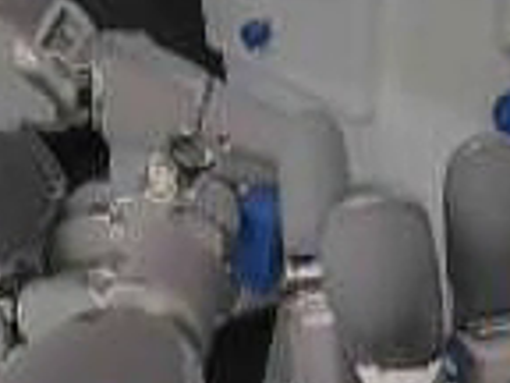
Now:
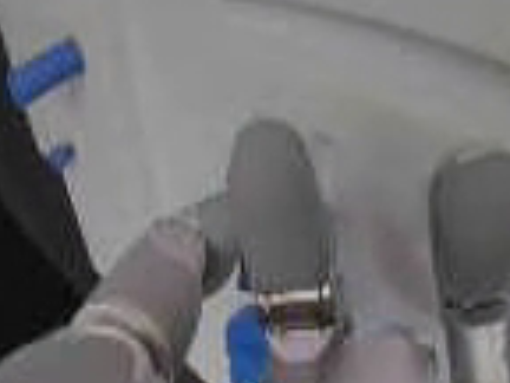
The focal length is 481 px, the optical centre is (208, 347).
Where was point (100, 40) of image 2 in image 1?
out of view
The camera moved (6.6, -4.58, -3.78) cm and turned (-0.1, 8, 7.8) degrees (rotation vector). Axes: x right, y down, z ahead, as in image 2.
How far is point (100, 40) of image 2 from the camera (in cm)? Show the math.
Same point in image 1: out of view, so can't triangulate
Depth ≈ 19.9 cm
